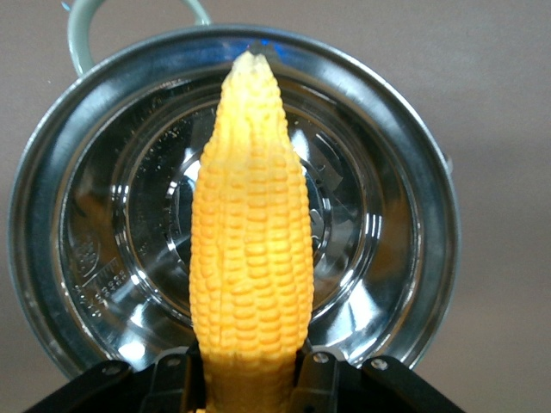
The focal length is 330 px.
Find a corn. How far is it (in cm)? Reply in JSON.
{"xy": [251, 277], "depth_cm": 10.7}
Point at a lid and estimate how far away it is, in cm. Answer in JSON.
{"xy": [131, 287], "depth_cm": 22.9}
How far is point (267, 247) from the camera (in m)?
0.11
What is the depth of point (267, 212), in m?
0.11
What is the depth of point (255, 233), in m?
0.11
